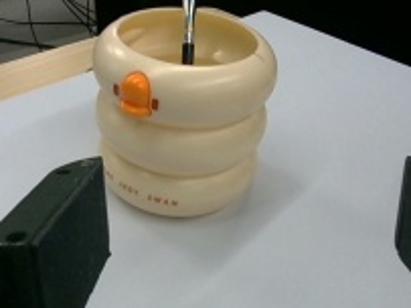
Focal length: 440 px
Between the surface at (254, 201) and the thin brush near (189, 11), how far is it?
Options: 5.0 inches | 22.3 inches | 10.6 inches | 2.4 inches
5.0 inches
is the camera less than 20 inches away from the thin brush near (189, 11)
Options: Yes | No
Yes
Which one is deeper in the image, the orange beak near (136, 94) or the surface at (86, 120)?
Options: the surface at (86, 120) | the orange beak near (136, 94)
the surface at (86, 120)
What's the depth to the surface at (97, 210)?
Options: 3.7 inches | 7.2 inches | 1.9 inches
3.7 inches
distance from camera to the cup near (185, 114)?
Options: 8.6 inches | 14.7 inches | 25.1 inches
8.6 inches
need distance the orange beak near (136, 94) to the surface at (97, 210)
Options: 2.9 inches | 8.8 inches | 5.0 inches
5.0 inches
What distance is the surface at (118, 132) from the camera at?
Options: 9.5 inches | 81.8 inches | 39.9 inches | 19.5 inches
9.5 inches
